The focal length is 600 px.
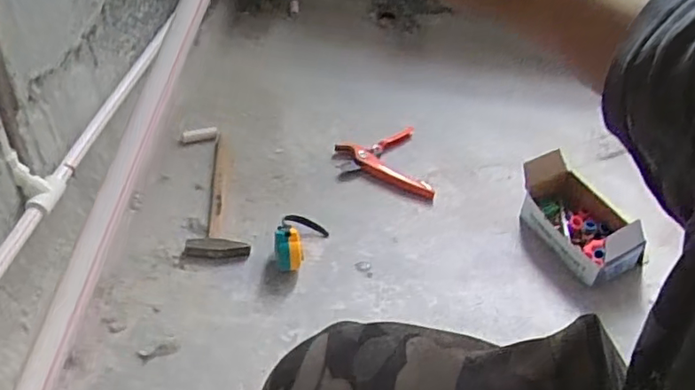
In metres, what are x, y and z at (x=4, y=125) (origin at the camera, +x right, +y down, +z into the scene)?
(-0.401, -0.081, 0.698)

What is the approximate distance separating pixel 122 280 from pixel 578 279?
28.46 inches

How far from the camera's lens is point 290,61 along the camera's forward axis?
138.8 cm

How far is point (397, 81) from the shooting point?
131.7cm

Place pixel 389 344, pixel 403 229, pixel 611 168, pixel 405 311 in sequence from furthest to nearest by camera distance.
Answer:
pixel 611 168 → pixel 403 229 → pixel 405 311 → pixel 389 344

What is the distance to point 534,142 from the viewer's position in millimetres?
1275

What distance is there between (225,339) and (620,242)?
0.629 m

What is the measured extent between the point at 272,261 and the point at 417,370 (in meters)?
0.663

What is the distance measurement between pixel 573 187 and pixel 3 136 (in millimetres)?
889

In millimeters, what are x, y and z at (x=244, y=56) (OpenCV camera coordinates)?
(-237, -318, 1369)

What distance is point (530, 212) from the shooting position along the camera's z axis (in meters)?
1.042

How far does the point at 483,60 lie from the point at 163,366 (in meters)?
1.016

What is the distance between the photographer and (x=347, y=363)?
32.1 cm

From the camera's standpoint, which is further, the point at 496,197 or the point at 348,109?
the point at 348,109

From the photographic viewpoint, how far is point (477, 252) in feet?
3.343

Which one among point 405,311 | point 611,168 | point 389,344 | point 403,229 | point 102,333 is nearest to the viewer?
point 389,344

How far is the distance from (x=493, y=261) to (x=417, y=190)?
8.00 inches

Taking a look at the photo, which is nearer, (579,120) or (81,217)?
(81,217)

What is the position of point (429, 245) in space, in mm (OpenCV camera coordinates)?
(140, 87, 1018)

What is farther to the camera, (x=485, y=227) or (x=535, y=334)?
(x=485, y=227)

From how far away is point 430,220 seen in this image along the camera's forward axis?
107.4 centimetres

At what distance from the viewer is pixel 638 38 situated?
34.3 cm

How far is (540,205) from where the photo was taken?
104.9 centimetres
